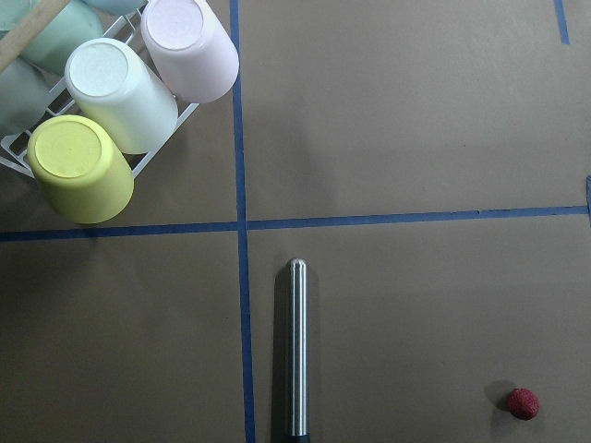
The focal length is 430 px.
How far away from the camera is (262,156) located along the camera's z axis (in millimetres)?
479

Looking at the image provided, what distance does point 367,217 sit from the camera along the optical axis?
476 millimetres

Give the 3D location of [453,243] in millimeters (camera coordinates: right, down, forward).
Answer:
(175, 21, 476)

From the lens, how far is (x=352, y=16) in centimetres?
51.1

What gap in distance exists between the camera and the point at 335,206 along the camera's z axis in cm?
47.5

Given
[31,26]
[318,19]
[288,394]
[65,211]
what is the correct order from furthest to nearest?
[318,19] > [288,394] > [65,211] > [31,26]

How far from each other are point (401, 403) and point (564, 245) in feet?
0.839

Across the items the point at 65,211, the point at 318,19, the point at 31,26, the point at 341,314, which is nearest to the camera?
the point at 31,26

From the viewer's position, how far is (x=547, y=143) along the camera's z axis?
0.500m

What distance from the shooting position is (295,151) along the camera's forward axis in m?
0.482

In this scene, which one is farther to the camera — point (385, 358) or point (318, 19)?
point (318, 19)

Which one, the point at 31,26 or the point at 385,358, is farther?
the point at 385,358

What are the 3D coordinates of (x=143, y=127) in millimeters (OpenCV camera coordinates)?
(-127, -80, 358)

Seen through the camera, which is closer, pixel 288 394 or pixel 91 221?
pixel 91 221

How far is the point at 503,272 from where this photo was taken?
0.474 m

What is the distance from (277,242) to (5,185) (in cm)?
29.8

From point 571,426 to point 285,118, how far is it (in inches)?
17.86

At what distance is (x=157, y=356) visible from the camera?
17.36 inches

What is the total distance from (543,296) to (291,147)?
32.4 centimetres

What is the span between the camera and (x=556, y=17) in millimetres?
526

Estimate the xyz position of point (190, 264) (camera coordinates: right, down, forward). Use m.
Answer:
(-0.112, 0.043, 0.457)

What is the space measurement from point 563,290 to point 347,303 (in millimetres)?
242

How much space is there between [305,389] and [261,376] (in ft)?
0.156
